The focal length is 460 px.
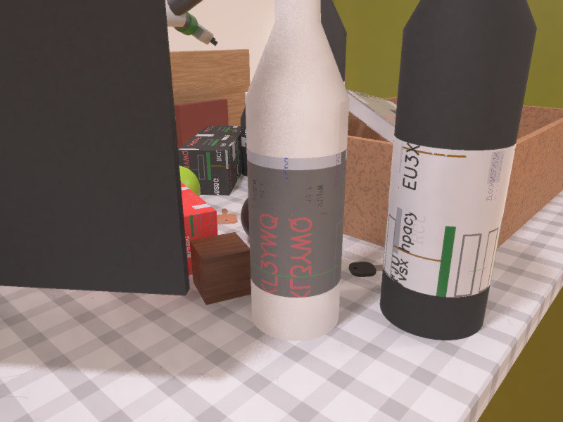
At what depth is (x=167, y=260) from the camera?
0.892 feet

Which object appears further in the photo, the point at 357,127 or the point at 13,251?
the point at 357,127

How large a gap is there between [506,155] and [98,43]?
26.9 centimetres

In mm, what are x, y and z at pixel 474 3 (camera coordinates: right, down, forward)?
(121, -130, 287)

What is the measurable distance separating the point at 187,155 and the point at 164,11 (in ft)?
1.519

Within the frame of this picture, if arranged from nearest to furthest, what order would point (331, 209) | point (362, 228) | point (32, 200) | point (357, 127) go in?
1. point (32, 200)
2. point (331, 209)
3. point (362, 228)
4. point (357, 127)

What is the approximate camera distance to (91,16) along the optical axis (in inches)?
8.92

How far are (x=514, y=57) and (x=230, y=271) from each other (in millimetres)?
276

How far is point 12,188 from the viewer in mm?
265

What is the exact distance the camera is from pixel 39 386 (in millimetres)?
321

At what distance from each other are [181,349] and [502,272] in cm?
32.9

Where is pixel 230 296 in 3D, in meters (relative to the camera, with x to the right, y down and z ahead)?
(-0.047, 0.079, 0.424)

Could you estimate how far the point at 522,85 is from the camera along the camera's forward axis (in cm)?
30.8

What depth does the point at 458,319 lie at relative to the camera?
361mm

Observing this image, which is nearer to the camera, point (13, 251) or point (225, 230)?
point (13, 251)

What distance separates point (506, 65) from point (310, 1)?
133 mm

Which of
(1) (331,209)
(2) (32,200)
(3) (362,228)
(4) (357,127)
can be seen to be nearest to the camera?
(2) (32,200)

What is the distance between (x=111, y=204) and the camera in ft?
0.861

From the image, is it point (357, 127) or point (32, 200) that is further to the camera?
point (357, 127)

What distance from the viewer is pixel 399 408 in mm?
300

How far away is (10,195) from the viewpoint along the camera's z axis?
26.7 cm

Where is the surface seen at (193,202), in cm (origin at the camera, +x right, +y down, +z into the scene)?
(-9.2, -0.8, 48.0)

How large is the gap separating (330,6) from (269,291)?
54.5cm
